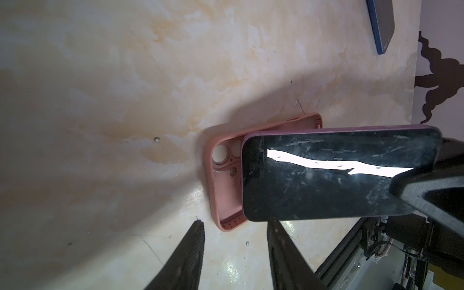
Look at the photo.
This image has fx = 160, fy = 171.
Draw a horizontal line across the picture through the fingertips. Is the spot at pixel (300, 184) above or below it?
above

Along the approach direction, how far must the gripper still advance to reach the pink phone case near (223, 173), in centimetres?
4.5 centimetres

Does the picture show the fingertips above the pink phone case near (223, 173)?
no

